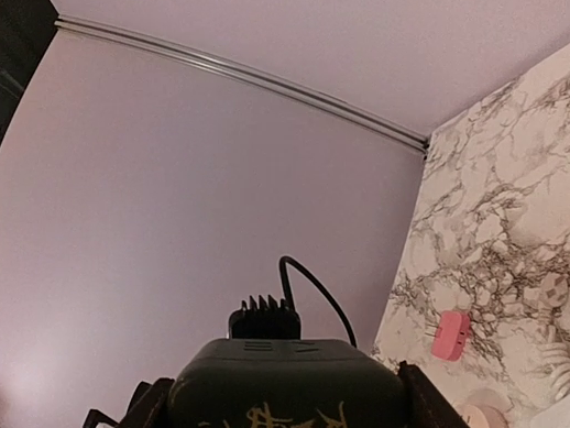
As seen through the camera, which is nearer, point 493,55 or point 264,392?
point 264,392

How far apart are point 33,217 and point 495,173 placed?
2.917 feet

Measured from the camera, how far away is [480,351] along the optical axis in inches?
15.71

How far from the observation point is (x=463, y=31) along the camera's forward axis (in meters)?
0.466

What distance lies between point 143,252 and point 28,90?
0.503m

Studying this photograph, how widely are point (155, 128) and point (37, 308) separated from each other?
0.478 m

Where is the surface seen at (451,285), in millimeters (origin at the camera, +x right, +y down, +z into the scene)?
(245, 106, 516)

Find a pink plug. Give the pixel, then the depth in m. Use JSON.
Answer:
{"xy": [449, 335], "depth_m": 0.451}

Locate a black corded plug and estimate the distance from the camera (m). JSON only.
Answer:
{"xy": [264, 319], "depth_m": 0.178}

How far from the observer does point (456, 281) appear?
0.510 meters

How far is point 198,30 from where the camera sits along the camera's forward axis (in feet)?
2.338

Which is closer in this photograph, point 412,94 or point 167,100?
point 412,94

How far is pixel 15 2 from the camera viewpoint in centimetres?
220.7

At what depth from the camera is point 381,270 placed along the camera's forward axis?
0.809 meters

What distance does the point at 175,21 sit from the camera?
0.702 m

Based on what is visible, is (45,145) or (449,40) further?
(45,145)

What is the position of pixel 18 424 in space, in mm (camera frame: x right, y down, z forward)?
(-612, 494, 634)

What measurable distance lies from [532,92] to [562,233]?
22.9 centimetres

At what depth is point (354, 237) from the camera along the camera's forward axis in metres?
0.811
